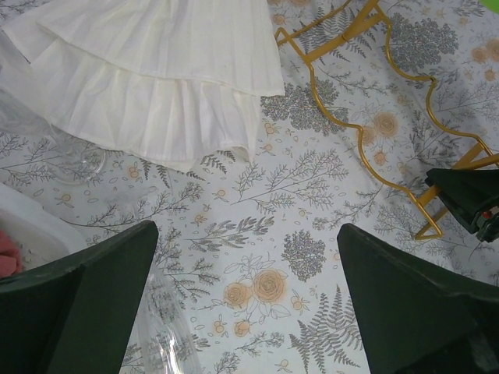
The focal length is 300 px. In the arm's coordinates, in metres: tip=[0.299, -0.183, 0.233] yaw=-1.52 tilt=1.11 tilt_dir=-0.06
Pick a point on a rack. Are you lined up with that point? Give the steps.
Rack: pixel (359, 128)
Where the gripper would land if it went straight down: (206, 246)
Offset right in the image ≈ 0.211 m
Offset up in the image ≈ 0.165 m
Image right, in the arm's axes = (cos(yaw), sin(yaw)) = (cos(-1.52), sin(-1.52)) = (0.051, -0.999)
Image up, in the arm's axes = (-sin(yaw), cos(yaw)) = (0.999, 0.051)
Move = offset right × image right + offset up × image up = 0.211 × (0.051, -0.999) + 0.165 × (0.999, 0.051) = (0.176, -0.202) m
Goal = tip + move = (0.299, -0.183) + (0.176, -0.202) = (0.475, -0.385) m
Length of the move = √(0.176² + (-0.202)²) = 0.268 m
Lined up (within 0.02 m)? 0.268 ≥ 0.02, so no
